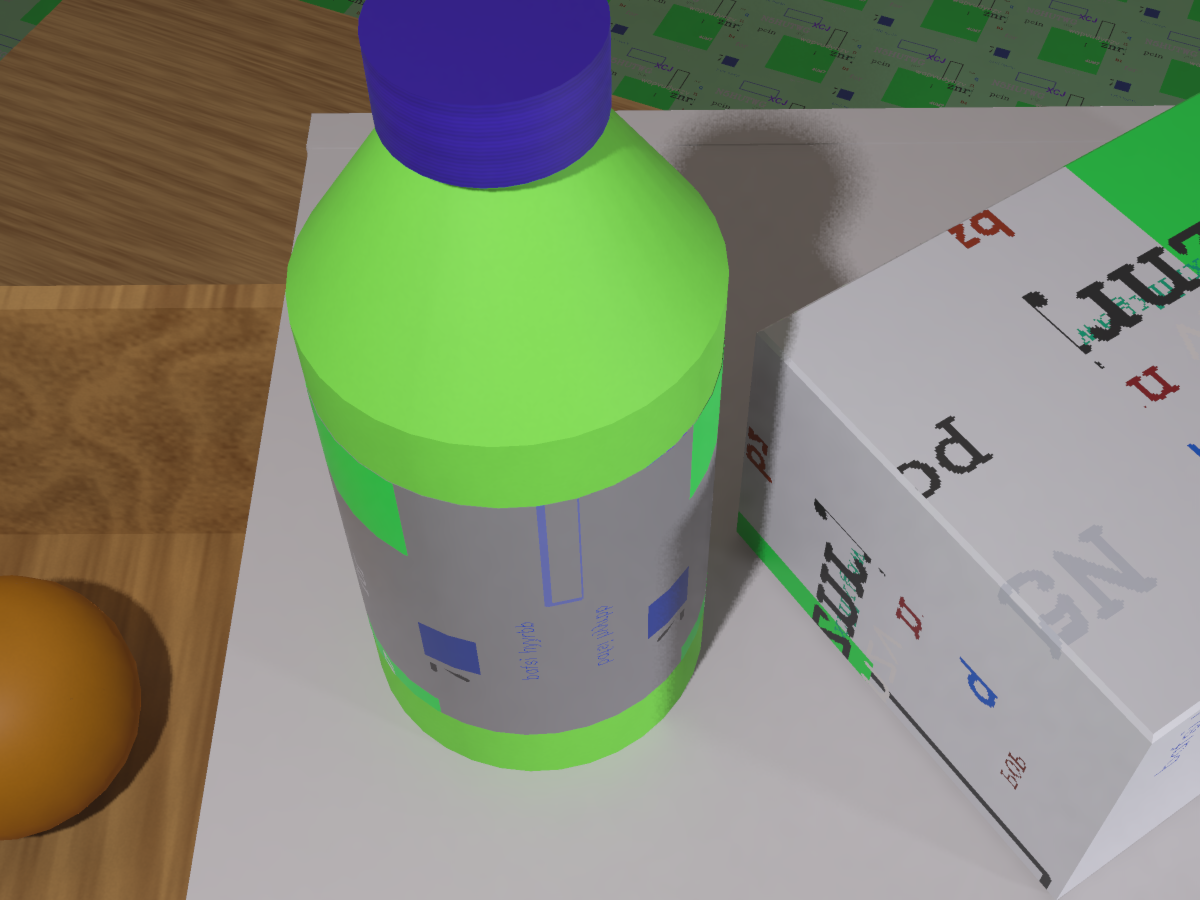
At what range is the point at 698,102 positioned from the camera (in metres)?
1.908

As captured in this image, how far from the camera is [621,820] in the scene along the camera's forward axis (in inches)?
10.91

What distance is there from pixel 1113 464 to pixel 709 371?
0.232 feet

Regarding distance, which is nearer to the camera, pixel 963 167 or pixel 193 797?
pixel 963 167

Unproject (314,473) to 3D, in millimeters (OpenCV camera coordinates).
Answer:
(-59, 5, 323)

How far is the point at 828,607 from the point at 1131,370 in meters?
0.070

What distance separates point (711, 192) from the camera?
36.8cm

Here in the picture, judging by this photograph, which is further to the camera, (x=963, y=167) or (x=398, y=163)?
(x=963, y=167)

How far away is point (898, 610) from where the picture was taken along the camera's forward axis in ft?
0.872

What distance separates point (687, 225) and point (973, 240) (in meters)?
0.081

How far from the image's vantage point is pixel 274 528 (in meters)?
0.315

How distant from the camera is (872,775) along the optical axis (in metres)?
0.281

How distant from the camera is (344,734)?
28.8 cm

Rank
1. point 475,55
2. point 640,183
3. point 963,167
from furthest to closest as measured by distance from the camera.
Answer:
point 963,167
point 640,183
point 475,55

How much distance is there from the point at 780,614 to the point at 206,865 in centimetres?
11.4

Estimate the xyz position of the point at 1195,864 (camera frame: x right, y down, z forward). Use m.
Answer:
(0.103, 0.071, 0.271)

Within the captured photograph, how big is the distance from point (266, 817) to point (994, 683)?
0.128 meters

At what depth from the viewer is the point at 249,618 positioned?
0.303 meters

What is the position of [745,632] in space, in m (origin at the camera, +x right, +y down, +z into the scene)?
(0.028, 0.035, 0.299)

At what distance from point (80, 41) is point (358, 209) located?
750 mm

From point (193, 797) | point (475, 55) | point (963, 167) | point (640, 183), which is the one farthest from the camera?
point (193, 797)

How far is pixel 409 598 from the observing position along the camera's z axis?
244mm

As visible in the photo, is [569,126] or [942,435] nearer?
[569,126]
